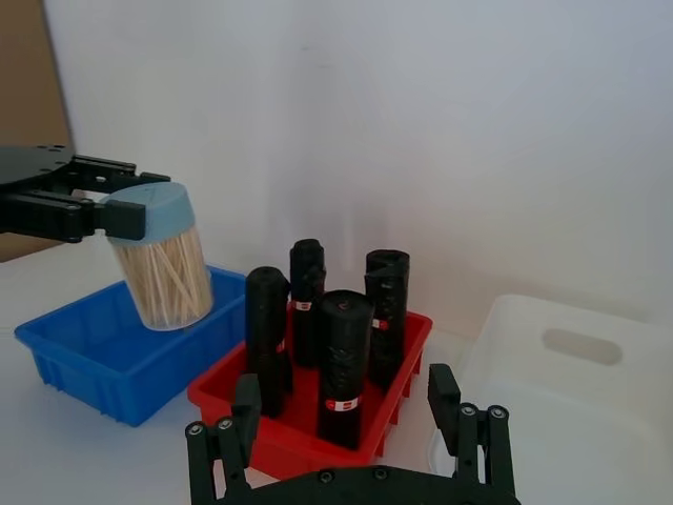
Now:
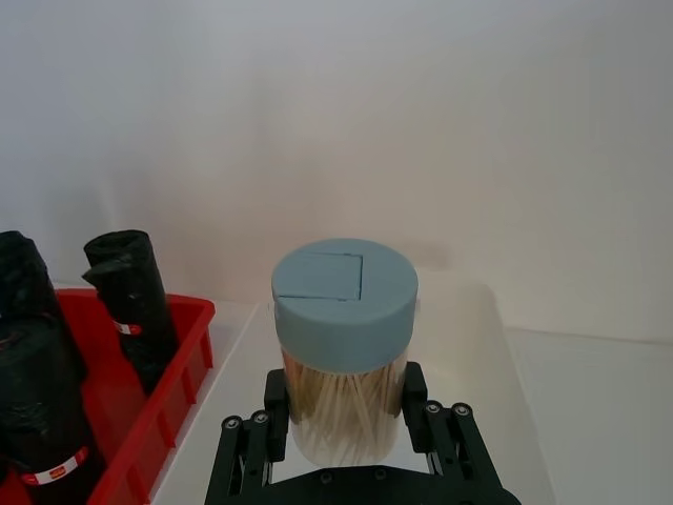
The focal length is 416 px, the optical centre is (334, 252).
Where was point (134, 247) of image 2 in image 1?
[401, 262]
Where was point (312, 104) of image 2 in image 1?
[542, 173]
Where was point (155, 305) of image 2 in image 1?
[399, 311]
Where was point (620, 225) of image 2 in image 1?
out of view
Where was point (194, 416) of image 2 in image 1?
[407, 406]
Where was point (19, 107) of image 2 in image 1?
[307, 156]
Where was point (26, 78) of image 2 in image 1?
[320, 137]
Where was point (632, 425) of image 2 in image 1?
out of view
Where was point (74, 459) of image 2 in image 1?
[356, 400]
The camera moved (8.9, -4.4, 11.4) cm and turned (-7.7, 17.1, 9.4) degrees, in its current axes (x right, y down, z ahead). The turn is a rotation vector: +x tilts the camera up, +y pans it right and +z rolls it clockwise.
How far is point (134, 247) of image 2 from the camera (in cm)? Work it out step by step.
Match in image 1: (401, 262)
Lens distortion: small
With the camera's turn undone = (401, 262) rotated by (7.7, -17.1, -9.4) degrees = (272, 205)
Parallax in x = 272 - 134 = 138 px
Pixels from centre = 272 - 334 = -62 px
Depth = (focal length * move right - pixels from centre * move ahead) / parallax = (416 * 8.9 - (-62) * 11.4) / 138 = (3702.4 - (-706.8)) / 138 = 4409.2 / 138 = 32.0 cm
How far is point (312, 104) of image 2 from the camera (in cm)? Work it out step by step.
Match in image 1: (542, 173)
Lens distortion: small
With the camera's turn undone = (542, 173) rotated by (7.7, -17.1, -9.4) degrees = (390, 101)
Parallax in x = 390 - 312 = 78 px
Pixels from centre = 390 - 334 = 56 px
Depth = (focal length * move right - pixels from centre * move ahead) / parallax = (416 * 8.9 - 56 * 11.4) / 78 = (3702.4 - 638.4) / 78 = 3064 / 78 = 39.3 cm
